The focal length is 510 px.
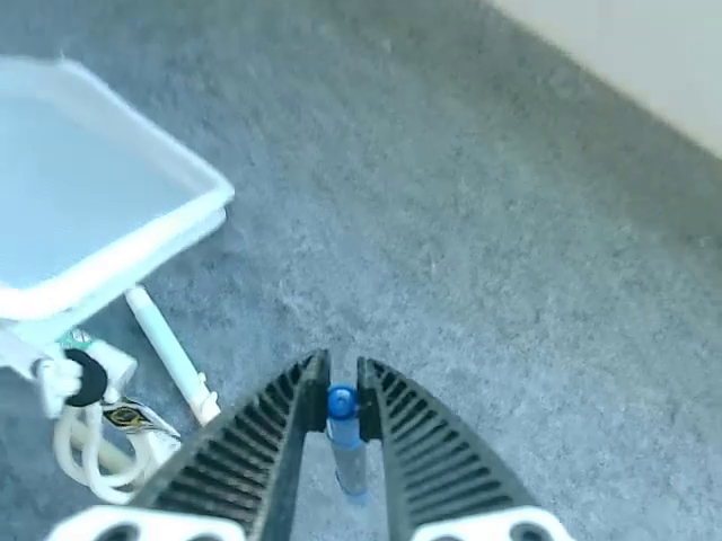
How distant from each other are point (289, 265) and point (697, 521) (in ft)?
1.030

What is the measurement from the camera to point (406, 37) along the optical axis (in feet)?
1.323

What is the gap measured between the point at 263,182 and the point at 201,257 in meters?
0.065

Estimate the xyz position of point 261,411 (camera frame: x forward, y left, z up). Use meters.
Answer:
(0.102, 0.023, -0.028)

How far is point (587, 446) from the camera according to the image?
0.330m

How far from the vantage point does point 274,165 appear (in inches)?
13.39

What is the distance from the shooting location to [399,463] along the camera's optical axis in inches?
3.59

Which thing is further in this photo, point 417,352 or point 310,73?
point 310,73

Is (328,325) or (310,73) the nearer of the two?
(328,325)

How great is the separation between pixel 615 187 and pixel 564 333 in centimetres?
13.7

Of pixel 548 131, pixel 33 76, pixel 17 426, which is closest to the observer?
pixel 17 426

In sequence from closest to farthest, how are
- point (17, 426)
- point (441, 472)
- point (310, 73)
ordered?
point (441, 472) → point (17, 426) → point (310, 73)

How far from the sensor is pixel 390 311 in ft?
1.073

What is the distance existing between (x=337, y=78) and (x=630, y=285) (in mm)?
266

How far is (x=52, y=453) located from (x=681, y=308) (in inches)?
16.56

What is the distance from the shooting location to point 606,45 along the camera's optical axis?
1.367 feet

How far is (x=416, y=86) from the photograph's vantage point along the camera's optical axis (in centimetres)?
39.1

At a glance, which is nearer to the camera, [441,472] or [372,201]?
[441,472]

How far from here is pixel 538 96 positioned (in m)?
0.419

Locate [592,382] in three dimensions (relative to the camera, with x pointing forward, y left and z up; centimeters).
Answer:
(34.6, -14.8, -7.6)

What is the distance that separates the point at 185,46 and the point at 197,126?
0.208 ft

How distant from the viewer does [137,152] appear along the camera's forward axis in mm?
308

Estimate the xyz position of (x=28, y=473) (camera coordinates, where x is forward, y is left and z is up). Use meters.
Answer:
(0.252, 0.172, -0.101)
